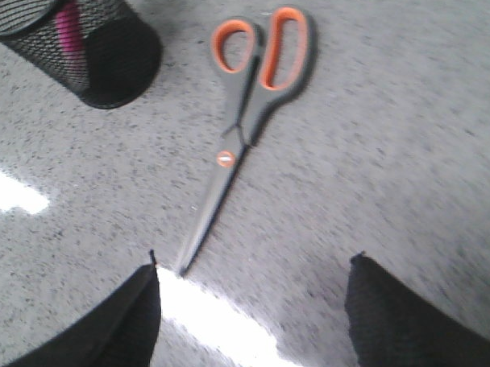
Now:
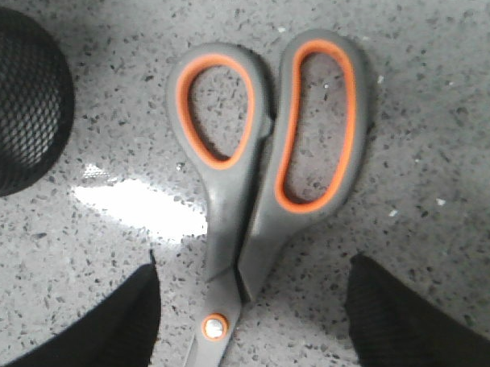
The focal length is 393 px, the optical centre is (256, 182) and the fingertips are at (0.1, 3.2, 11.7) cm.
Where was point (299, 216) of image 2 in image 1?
[274, 92]
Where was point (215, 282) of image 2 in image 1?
[227, 133]
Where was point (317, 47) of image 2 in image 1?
[287, 12]
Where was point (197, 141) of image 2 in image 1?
[222, 63]
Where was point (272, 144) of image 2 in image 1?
[262, 60]
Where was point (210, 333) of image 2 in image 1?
[223, 162]
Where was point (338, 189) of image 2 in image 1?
[297, 77]
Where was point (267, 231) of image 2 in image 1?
[256, 102]
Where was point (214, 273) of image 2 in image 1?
[226, 127]
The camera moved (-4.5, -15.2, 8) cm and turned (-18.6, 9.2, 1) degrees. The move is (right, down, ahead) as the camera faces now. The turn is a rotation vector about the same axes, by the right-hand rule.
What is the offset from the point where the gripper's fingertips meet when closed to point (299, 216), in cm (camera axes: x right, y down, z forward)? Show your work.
Same point in image 1: (274, 92)
Lens distortion: small
With the camera's turn undone = (274, 92) rotated by (18.6, -9.2, -1) degrees = (205, -60)
Disparity in y = -60 - 216 = -276 px
Pixels from centre = -60 - 182 = -242 px
Depth = (focal length * move down - pixels from centre * move ahead) / disparity = (393 * (-15.2) - (-242) * 8) / (-276) = (-5973.6 - (-1936)) / (-276) = -4037.6 / (-276) = 14.6 cm
Right of the camera = (x - centre x) * depth / focal length = (299 - 256) * 14.6 / 393 = 1.6 cm
Down from the camera = (y - centre y) * depth / focal length = (216 - 182) * 14.6 / 393 = 1.3 cm
From the fingertips = (right, down, depth) - fingertips = (1.6, 1.3, 14.6) - (0.1, 3.2, 11.7) = (1.5, -1.9, 2.9) cm
If I closed now, would that point be between the fingertips? no
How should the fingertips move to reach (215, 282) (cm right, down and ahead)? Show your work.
Same point in image 1: (227, 133)
Lens distortion: small
With the camera's turn undone = (227, 133) rotated by (18.6, -9.2, -1) degrees = (153, -10)
Disparity in y = -10 - 282 = -292 px
Pixels from centre = -10 - 182 = -192 px
Depth = (focal length * move down - pixels from centre * move ahead) / disparity = (393 * (-15.2) - (-192) * 8) / (-292) = (-5973.6 - (-1536)) / (-292) = -4437.6 / (-292) = 15.2 cm
Right of the camera = (x - centre x) * depth / focal length = (215 - 256) * 15.2 / 393 = -1.6 cm
Down from the camera = (y - centre y) * depth / focal length = (282 - 182) * 15.2 / 393 = 3.9 cm
From the fingertips = (right, down, depth) - fingertips = (-1.6, 3.9, 15.2) - (0.1, 3.2, 11.7) = (-1.7, 0.7, 3.5) cm
If I closed now, would that point be between the fingertips? no
